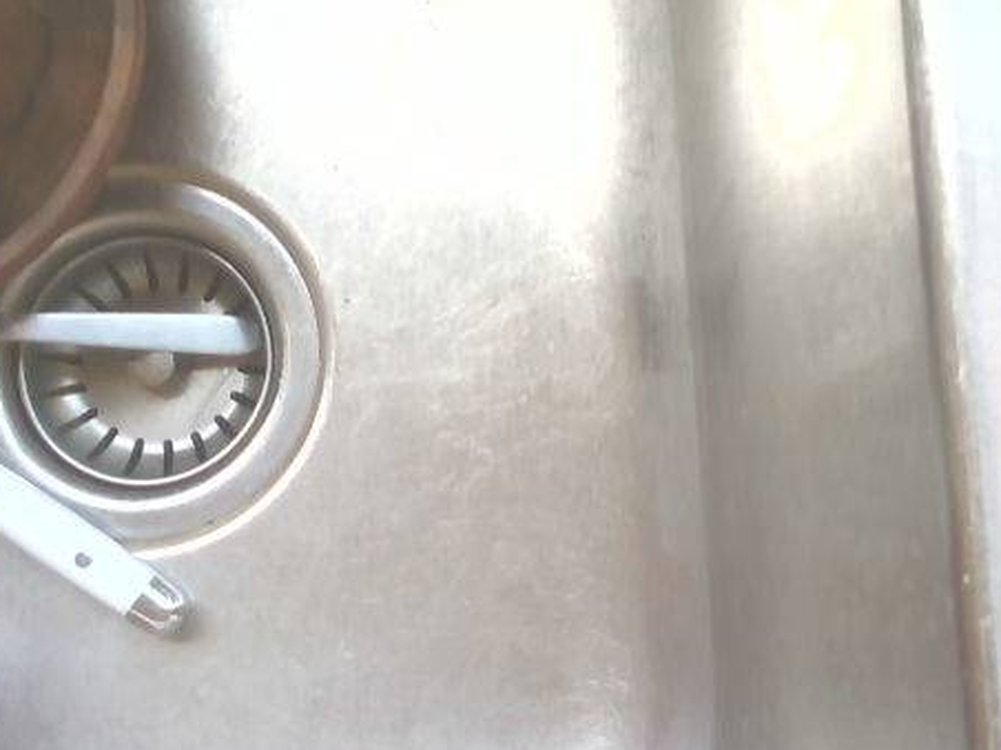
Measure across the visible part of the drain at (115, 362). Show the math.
Real size ≈ 7.9 cm
Endpoints: (18, 362), (271, 362)
Size in pixels = 271 - 18 = 253 px
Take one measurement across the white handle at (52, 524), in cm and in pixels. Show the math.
Real size ≈ 1.6 cm
Endpoints: (33, 554), (64, 508)
Size in pixels = √((64 - 33)² + (554 - 508)²) = 55 px
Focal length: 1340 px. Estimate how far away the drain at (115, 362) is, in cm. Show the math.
Depth = focal length · real size / size in pixels = 1340 · 7.9 / 253 = 41.8 cm
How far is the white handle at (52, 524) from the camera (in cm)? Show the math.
Depth = focal length · real size / size in pixels = 1340 · 1.6 / 55 = 39.0 cm
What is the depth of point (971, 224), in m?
0.21
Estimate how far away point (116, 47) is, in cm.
36.7
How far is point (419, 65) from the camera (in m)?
0.42
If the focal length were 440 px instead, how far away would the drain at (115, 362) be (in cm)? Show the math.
Depth = focal length · real size / size in pixels = 440 · 7.9 / 253 = 13.7 cm
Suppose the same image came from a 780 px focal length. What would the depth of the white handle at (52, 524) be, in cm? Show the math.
Depth = focal length · real size / size in pixels = 780 · 1.6 / 55 = 22.7 cm
